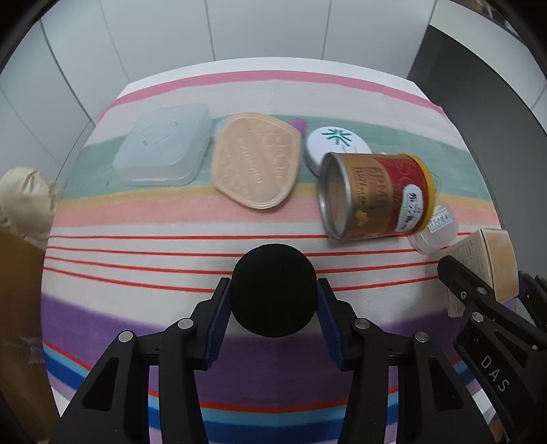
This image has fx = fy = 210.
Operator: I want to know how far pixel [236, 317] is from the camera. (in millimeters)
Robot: ~108 millimeters
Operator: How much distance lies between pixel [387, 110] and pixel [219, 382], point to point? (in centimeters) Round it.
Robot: ~32 centimeters
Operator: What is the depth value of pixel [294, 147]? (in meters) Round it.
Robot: ~0.13 meters
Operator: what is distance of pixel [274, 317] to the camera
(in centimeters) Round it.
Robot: ~11 centimeters
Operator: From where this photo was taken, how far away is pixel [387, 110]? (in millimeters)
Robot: ~207 millimeters
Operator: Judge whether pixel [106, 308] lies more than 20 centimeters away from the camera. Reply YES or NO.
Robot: NO
